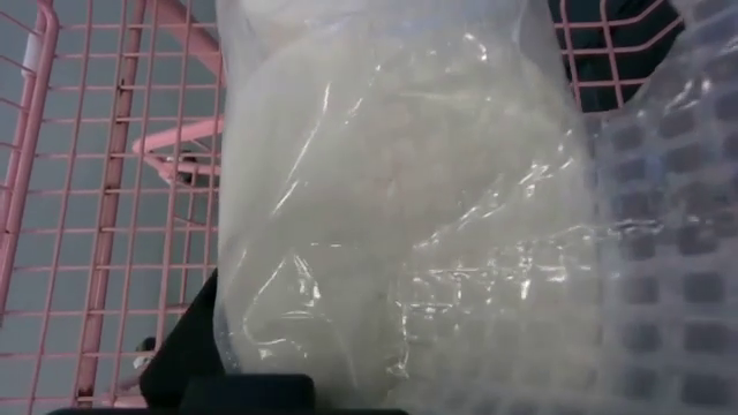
Question: Report the depth value at the surface at <25, 160>. [centimetres] Tell me briefly.
Answer: Approximately 24.6 centimetres.

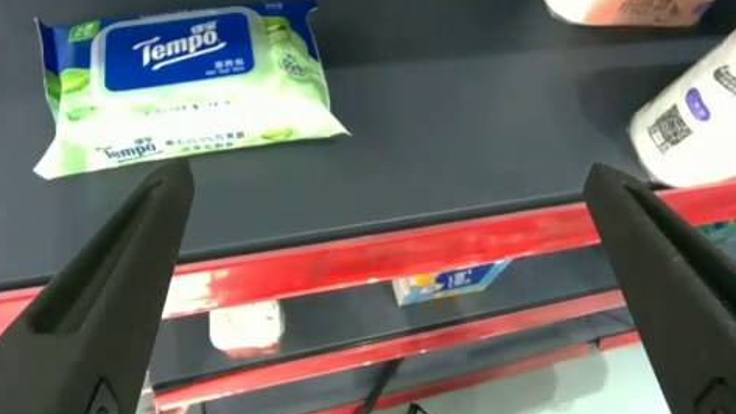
Question: Report the depth value at the surface at <508, 170>. [centimetres] Tell me briefly.
Answer: Approximately 36.6 centimetres.

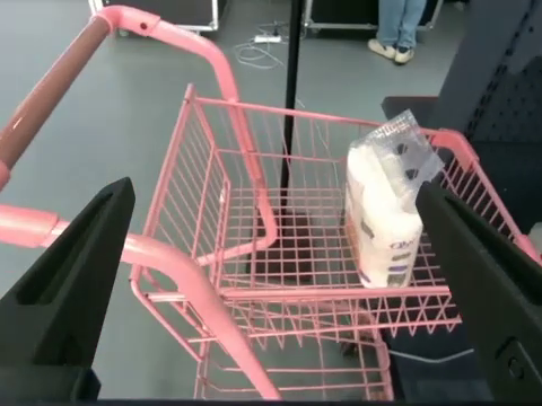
Question: Report the depth value at the surface at <190, 268>. [centimetres] Tell me briefly.
Answer: Approximately 31.9 centimetres.

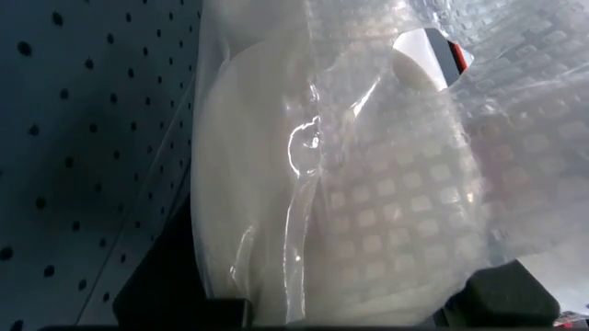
Question: Report the depth value at the surface at <66, 188>. [centimetres] Tell me briefly.
Answer: Approximately 15.5 centimetres.

